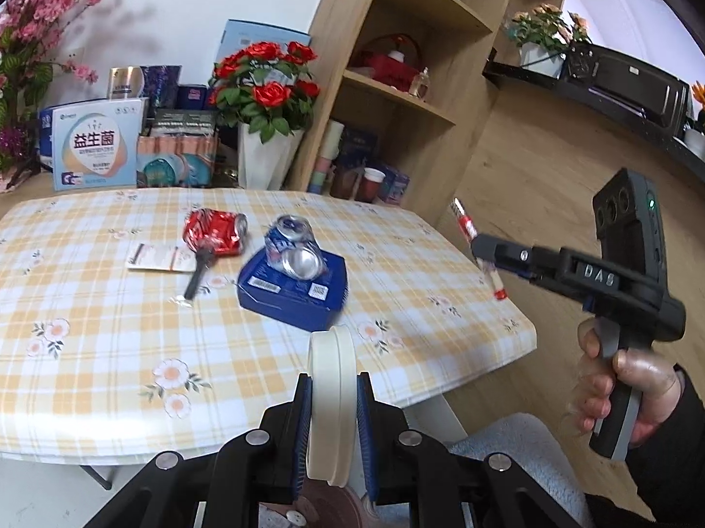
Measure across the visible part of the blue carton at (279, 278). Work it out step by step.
Actual size ~ 14.5 cm
Edge pixels: (243, 266), (345, 300)
Size in pixels = sqrt((345 - 243)**2 + (300 - 266)**2) = 108 px
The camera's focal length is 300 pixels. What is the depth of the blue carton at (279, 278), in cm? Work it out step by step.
Distance = focal length * actual size / size in pixels = 300 * 14.5 / 108 = 40.3 cm
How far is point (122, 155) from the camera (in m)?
0.559
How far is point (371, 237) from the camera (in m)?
0.682
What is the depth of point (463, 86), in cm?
69.1
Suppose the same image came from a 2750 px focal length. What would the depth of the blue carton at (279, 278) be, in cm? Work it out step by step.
Distance = focal length * actual size / size in pixels = 2750 * 14.5 / 108 = 369.2 cm
